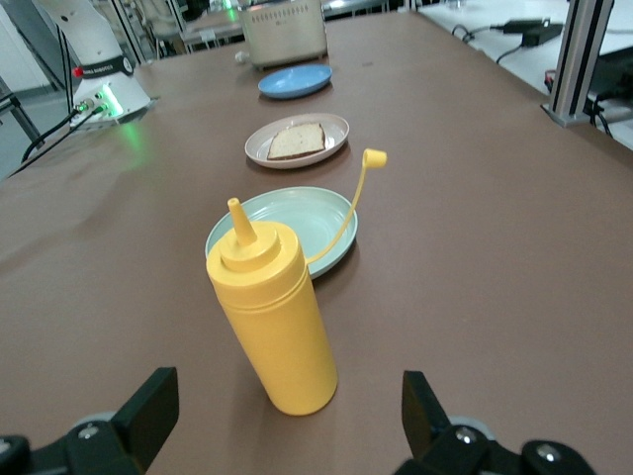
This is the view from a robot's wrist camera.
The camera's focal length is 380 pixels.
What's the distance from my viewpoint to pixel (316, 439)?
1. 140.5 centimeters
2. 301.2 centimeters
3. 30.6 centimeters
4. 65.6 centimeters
3

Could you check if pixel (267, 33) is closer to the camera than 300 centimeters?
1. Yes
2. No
1

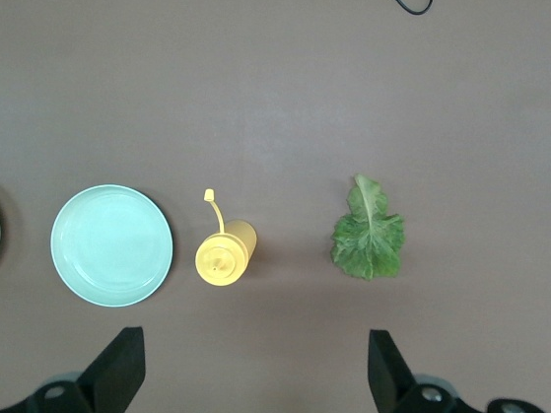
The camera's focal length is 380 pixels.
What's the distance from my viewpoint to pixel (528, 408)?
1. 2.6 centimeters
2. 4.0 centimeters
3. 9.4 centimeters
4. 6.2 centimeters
3

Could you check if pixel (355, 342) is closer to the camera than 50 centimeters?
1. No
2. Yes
1

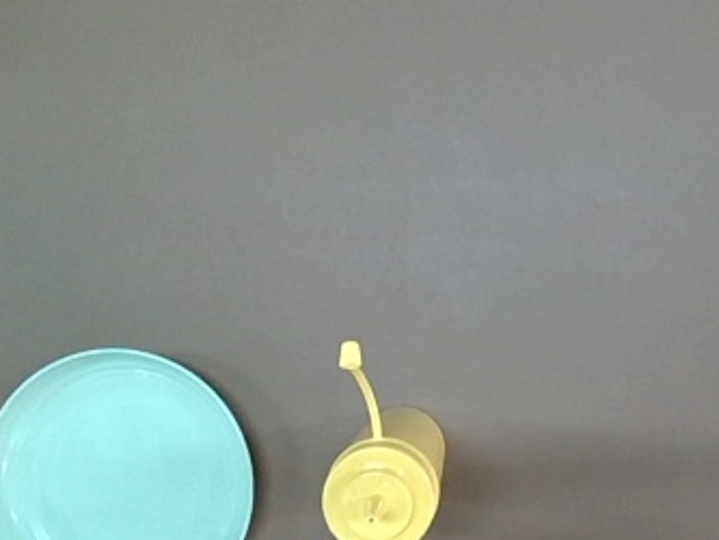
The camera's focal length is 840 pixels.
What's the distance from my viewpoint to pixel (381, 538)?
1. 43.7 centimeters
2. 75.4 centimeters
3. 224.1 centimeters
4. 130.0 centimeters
1

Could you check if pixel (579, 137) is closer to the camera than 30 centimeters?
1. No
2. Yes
1

